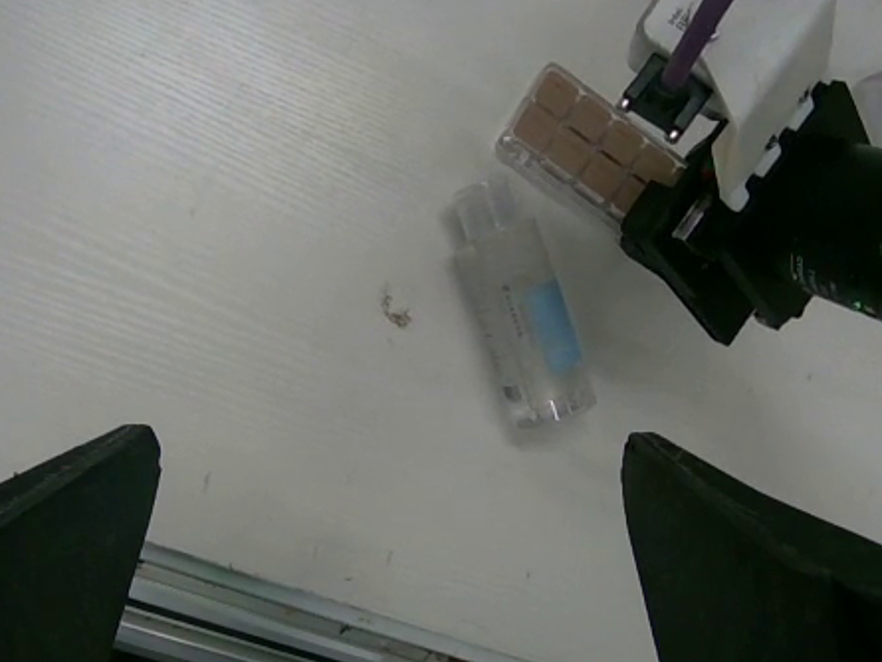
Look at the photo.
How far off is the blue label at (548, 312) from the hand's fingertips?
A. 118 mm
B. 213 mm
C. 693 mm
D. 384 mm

B

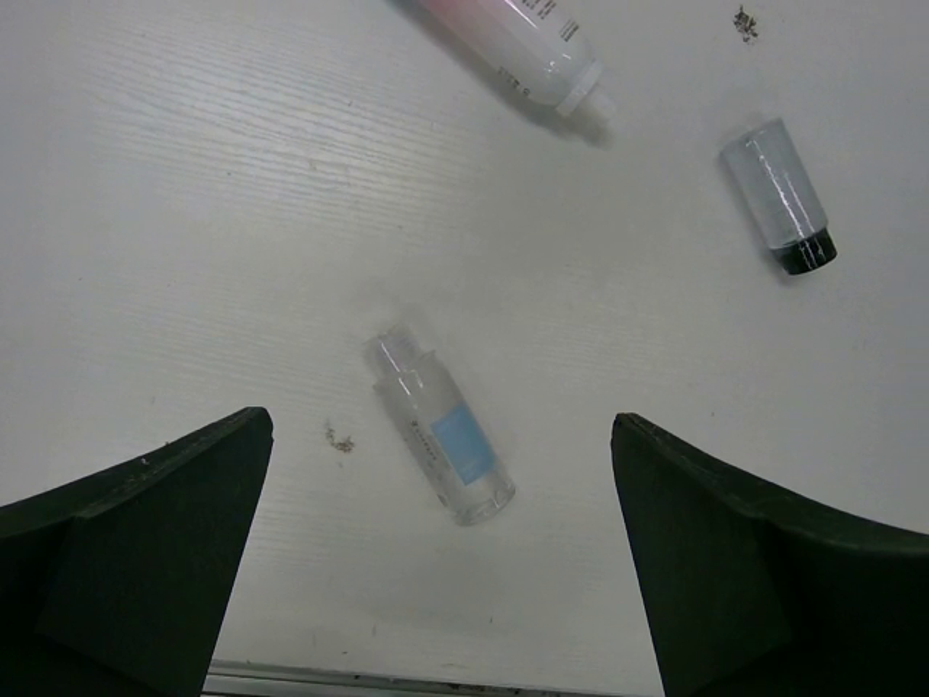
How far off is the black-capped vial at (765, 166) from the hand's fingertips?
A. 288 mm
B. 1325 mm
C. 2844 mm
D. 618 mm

A

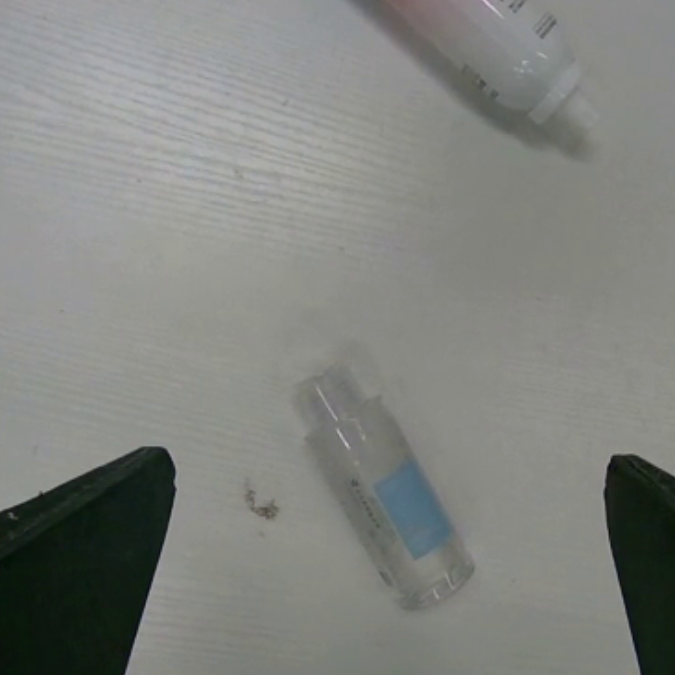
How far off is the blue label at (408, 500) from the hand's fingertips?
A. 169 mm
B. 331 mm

A

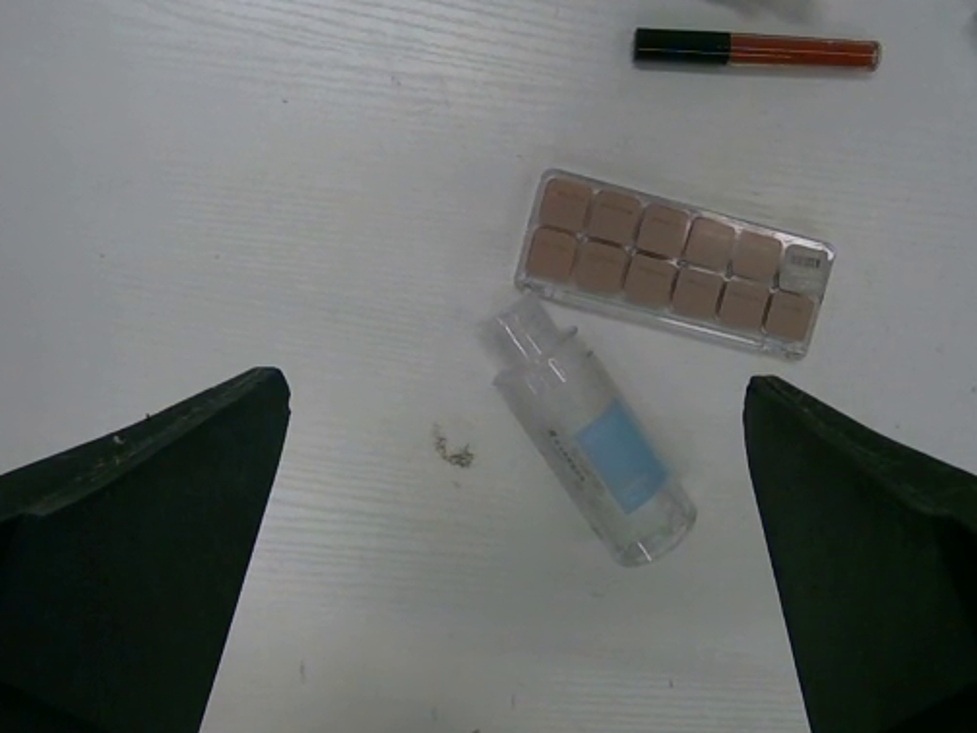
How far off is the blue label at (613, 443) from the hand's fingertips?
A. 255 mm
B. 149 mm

B

